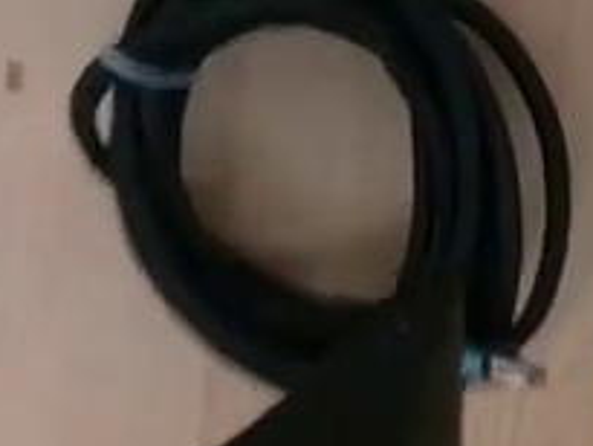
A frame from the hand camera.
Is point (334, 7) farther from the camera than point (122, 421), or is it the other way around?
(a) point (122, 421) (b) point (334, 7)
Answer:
(a) point (122, 421)
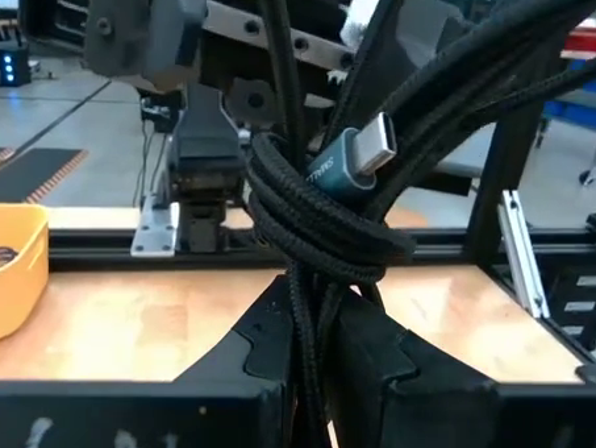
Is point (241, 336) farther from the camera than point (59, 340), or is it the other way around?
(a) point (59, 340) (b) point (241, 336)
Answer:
(a) point (59, 340)
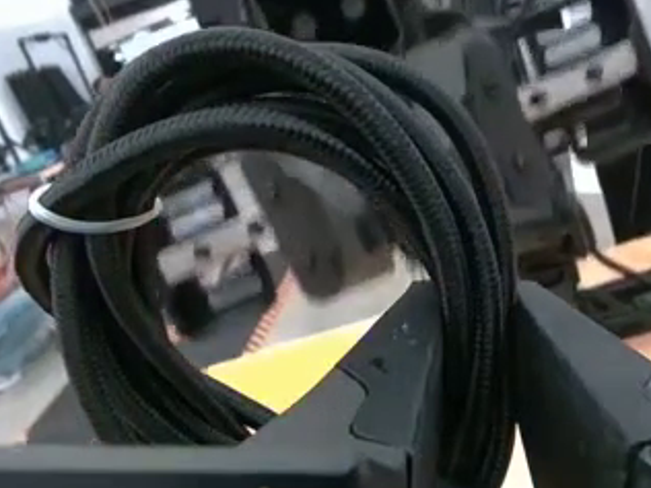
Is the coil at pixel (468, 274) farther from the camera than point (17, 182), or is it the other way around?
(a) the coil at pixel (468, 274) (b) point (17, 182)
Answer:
(b) point (17, 182)
